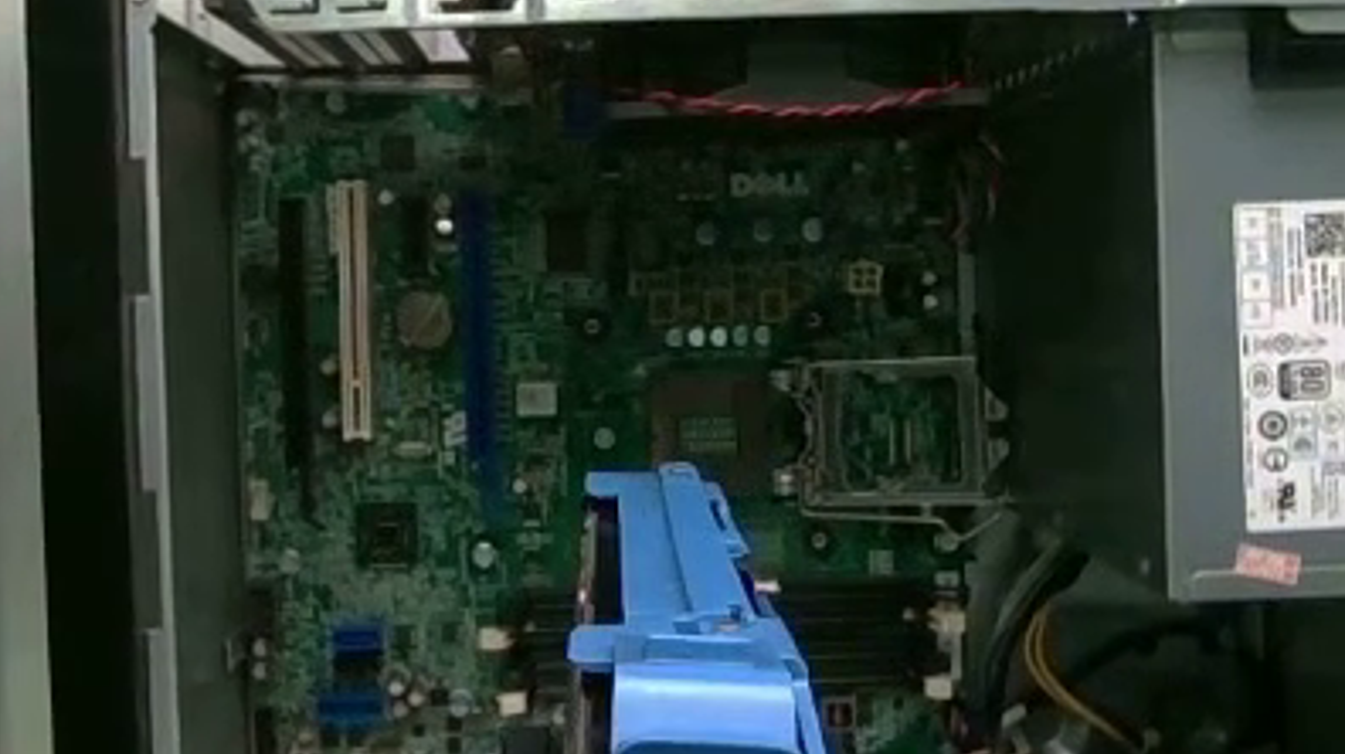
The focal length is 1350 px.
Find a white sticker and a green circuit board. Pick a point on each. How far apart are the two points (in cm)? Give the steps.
White sticker: pixel (1319, 266), depth ≈ 31.4 cm
Green circuit board: pixel (572, 293), depth ≈ 45.4 cm
Offset across the image ≈ 17.8 cm
Depth offset = 45.4 - 31.4 = 14.0 cm
Distance = sqrt(offset across the image^2 + depth offset^2) = sqrt(17.8^2 + 14.0^2) = 22.6 cm
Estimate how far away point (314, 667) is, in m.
0.45
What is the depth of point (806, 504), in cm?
45.1
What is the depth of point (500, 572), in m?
0.45
